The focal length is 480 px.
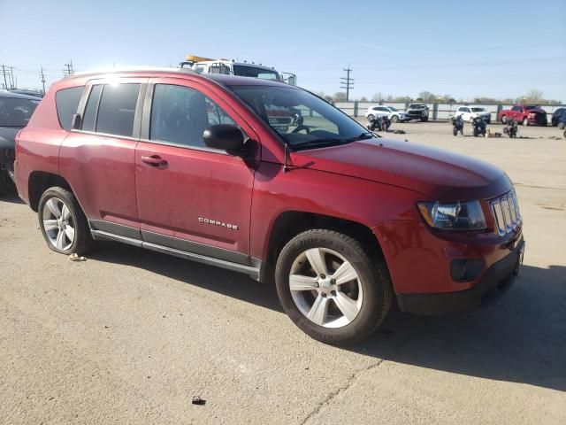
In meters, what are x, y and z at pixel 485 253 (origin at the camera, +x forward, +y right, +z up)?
(2.93, 1.24, -0.25)

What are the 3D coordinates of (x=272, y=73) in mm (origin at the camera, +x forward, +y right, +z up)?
(13898, -295, 4013)

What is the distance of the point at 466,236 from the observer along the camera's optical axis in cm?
291

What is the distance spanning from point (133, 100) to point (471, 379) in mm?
3481

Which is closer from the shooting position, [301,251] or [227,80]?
[301,251]

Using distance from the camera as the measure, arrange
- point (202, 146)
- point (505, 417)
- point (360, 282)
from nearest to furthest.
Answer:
1. point (505, 417)
2. point (360, 282)
3. point (202, 146)

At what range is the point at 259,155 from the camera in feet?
11.4

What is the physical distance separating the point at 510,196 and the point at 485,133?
83.9 ft

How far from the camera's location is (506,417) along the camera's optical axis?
2.57 m

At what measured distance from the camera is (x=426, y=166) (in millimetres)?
3236

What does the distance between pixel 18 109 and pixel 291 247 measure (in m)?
7.61

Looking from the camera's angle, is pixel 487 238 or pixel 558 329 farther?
pixel 558 329

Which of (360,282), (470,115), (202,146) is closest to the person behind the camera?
(360,282)

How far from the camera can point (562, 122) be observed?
34.7 m

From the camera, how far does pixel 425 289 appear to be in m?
2.97

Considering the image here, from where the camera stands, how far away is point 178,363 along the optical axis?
3.05 metres

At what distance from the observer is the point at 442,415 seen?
2.58 m

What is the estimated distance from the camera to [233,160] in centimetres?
355

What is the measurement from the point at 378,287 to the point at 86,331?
2.10 m

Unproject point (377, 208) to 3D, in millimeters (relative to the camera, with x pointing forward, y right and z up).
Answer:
(2979, 585, 25)

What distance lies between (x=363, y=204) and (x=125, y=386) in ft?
5.88

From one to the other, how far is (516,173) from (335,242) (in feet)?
32.2

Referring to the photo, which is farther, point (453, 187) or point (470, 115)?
point (470, 115)
